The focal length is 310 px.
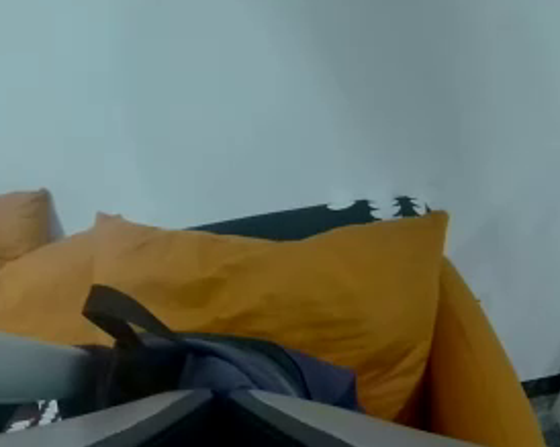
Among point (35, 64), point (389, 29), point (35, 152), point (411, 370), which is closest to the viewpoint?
point (411, 370)

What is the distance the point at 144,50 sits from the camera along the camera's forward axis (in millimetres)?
452

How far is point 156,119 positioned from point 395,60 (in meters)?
0.397

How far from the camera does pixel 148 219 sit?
0.582m

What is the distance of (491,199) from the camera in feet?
1.583

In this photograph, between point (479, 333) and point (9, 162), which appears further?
point (9, 162)

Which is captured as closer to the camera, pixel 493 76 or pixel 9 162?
pixel 493 76

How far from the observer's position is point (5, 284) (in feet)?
1.551

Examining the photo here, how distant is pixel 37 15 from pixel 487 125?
0.821m

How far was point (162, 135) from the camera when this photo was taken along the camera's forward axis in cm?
51.2

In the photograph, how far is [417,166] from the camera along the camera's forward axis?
481 mm

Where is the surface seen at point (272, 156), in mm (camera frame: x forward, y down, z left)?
(506, -111, 11)

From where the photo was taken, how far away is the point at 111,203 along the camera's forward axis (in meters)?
0.580

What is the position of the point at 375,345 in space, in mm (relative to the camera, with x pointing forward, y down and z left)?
(341, 139, -111)

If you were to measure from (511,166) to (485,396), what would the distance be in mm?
360

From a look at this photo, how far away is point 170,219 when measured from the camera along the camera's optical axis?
576 millimetres

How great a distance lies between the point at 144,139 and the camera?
0.518m

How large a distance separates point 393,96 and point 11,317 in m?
0.796

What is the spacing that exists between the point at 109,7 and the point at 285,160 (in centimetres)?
40.7

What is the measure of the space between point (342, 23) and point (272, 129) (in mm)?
191

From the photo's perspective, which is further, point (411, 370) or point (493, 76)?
point (493, 76)

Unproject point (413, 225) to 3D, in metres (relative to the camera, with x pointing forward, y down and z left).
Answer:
(0.384, 0.002, -0.169)

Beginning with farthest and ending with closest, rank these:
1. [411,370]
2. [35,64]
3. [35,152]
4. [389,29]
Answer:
[35,152] > [35,64] > [389,29] > [411,370]
